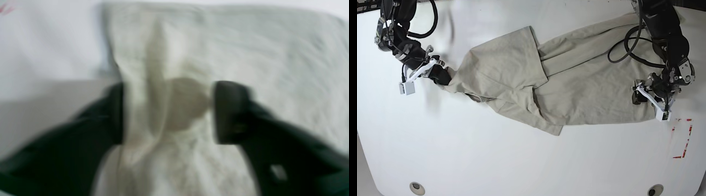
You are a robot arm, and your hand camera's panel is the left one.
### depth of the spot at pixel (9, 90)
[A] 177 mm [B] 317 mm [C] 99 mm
C

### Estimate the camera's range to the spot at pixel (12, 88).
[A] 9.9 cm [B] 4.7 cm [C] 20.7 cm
A

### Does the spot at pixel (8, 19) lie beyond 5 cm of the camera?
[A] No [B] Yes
B

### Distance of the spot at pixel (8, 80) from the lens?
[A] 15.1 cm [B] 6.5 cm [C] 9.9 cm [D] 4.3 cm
C

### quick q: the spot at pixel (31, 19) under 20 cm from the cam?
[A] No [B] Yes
B

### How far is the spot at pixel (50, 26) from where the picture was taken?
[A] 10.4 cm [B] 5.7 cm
A

